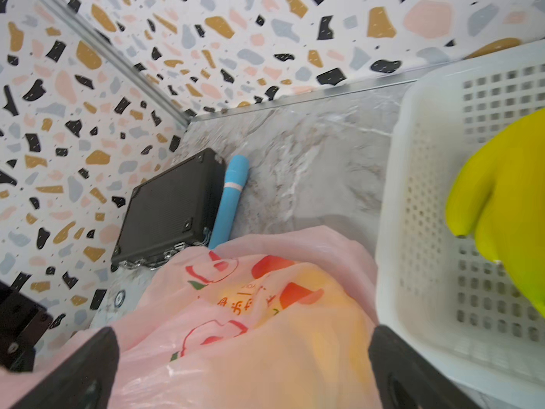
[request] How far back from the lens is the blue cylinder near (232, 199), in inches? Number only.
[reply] 19.5
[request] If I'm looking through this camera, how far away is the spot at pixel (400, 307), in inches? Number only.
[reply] 8.7
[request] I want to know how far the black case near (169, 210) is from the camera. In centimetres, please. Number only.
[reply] 53.6
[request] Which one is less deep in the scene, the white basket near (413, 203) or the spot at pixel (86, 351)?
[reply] spot at pixel (86, 351)
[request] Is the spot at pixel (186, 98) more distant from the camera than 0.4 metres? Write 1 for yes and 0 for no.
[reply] 1
